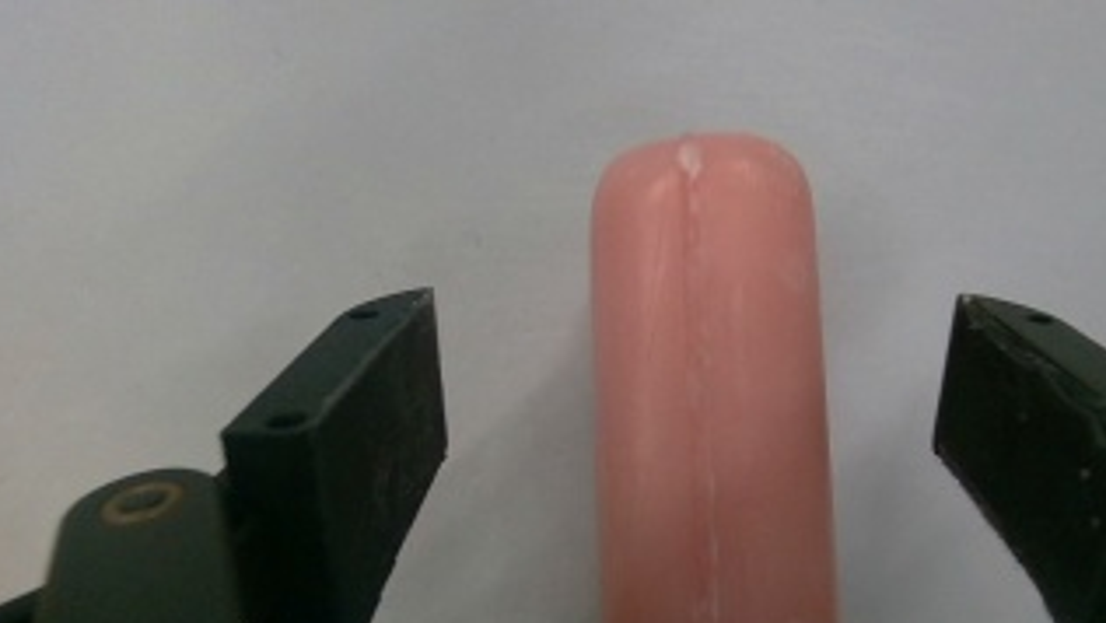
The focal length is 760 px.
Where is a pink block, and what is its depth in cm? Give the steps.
Pixel: (708, 348)
Edges: (599, 457), (826, 443)
Size in pixels = √((826 − 599)² + (457 − 443)²) = 227 px
True size ≈ 2.8 cm
Depth = focal length × true size / size in pixels = 760 × 2.8 / 227 = 9.4 cm
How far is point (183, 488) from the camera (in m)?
0.073
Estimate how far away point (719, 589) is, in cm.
8.7
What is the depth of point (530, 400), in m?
0.143
